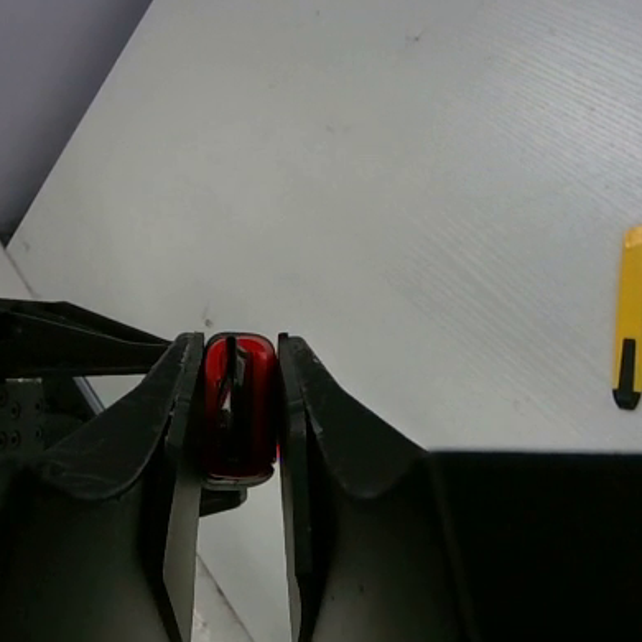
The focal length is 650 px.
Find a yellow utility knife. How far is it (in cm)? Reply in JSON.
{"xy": [632, 305], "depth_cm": 35.6}
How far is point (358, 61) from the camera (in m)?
0.496
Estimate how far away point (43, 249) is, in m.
0.694
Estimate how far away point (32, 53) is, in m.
0.665
